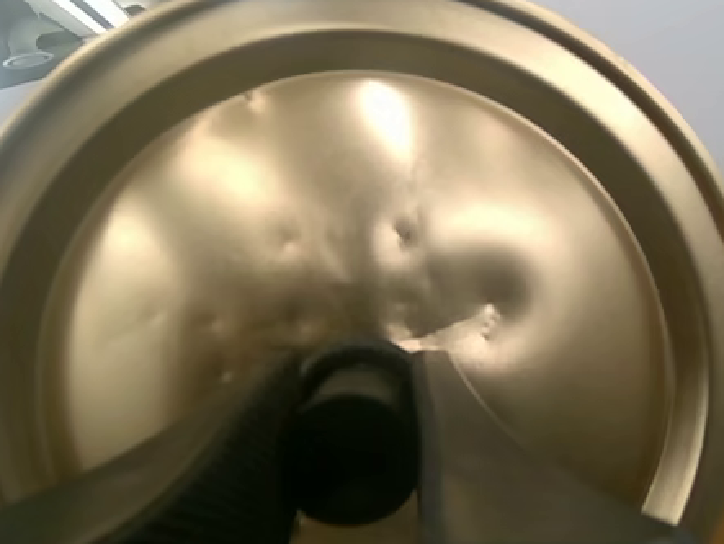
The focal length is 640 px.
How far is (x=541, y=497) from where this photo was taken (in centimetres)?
6.6

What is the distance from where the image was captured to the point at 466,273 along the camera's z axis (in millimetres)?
147

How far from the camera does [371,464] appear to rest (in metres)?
0.115

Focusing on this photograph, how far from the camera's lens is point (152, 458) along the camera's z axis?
0.282 ft

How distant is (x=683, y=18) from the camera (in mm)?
501

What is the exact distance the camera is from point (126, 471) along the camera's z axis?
0.082 m

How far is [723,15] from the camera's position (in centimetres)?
50.3

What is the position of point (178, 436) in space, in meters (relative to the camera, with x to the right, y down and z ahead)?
(-0.025, 0.023, 0.093)

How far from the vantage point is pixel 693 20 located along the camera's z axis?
50.1 cm

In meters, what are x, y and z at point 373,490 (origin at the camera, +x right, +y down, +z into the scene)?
(0.002, 0.039, 0.116)

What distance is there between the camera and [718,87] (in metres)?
0.512

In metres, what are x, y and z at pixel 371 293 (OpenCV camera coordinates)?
(0.003, 0.005, 0.149)
